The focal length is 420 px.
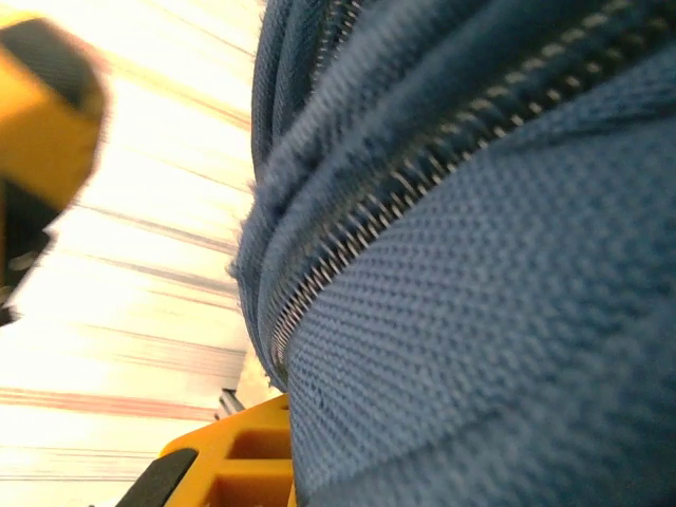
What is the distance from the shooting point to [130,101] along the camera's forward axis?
0.648 metres

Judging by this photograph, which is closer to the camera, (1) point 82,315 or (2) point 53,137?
(2) point 53,137

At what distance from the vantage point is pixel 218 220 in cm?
72.7

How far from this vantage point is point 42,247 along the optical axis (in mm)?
162

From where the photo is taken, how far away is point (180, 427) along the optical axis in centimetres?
72.3

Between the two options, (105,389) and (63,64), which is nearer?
(63,64)

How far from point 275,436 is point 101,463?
765mm

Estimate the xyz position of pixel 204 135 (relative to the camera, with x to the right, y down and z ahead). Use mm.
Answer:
(-223, -196, 704)

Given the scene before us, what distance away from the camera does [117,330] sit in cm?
66.4

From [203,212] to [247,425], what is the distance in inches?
26.89

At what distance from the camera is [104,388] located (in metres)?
0.660

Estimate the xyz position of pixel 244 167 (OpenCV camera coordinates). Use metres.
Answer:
(-0.162, -0.149, 0.741)

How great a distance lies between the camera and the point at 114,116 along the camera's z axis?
63.9cm

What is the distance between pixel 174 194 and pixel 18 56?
613mm

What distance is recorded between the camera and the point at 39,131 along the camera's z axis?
0.125m

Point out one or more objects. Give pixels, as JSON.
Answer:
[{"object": "firmer zipper", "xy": [423, 201]}]

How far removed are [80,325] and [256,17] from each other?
59.1cm
